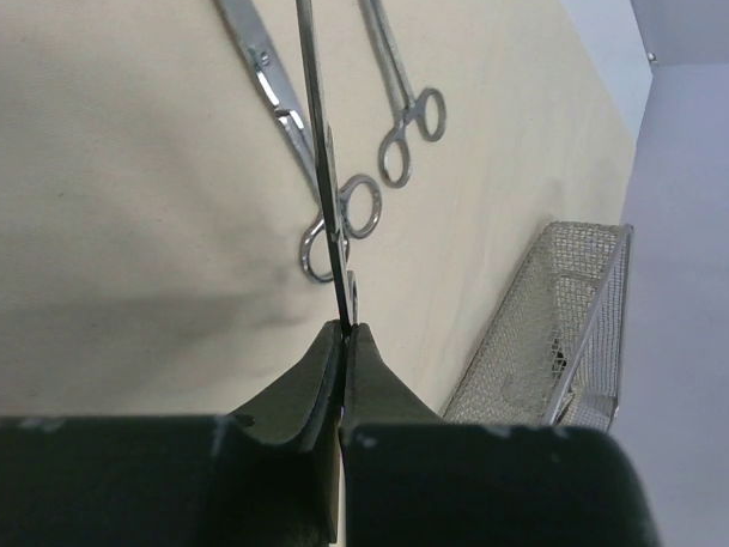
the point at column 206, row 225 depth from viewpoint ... 14.4 cm
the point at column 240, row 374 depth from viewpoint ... 16.8 cm
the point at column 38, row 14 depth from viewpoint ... 10.0 cm
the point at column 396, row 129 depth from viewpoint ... 20.7 cm
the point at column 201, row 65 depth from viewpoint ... 13.1 cm
